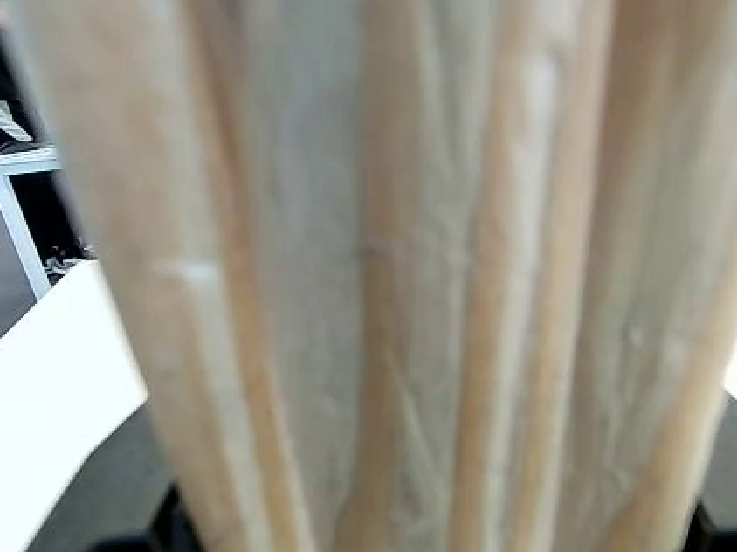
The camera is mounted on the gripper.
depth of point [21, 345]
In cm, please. 60 centimeters
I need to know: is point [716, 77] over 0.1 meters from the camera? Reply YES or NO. NO
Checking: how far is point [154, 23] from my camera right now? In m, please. 0.04 meters
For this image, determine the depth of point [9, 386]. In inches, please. 20 inches
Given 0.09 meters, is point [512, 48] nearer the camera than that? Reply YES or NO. YES
